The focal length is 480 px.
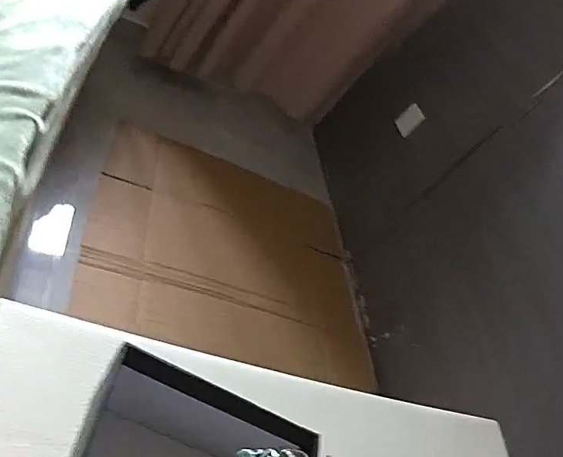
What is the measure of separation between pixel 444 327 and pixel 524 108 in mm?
547

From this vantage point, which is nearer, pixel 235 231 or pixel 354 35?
pixel 235 231

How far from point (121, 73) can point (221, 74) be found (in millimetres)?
324

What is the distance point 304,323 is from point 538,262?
0.523 metres

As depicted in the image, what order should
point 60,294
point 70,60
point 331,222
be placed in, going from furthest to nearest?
point 331,222 → point 60,294 → point 70,60

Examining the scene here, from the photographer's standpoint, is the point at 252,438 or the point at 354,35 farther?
the point at 354,35

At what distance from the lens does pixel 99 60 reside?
1353 millimetres

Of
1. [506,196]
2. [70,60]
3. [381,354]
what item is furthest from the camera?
[381,354]

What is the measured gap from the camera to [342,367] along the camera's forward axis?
3.359ft

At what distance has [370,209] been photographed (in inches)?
52.15

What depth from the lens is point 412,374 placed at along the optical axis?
0.971 meters

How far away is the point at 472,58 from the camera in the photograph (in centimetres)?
119.7

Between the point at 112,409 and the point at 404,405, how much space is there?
23.6 centimetres

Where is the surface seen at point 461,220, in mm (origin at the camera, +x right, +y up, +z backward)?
(400, 32, -1024)

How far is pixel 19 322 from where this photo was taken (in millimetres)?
224

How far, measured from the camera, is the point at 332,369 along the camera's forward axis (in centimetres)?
100.1

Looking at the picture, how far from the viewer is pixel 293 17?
1.403 metres

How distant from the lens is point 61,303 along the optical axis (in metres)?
0.755

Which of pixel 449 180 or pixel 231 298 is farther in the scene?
pixel 449 180

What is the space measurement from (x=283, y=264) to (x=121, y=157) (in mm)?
475

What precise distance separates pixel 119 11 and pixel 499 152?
32.75 inches

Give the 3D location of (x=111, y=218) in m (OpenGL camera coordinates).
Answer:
(-0.351, 0.036, -0.953)

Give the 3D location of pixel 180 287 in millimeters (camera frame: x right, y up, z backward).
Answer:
(-199, -112, -927)
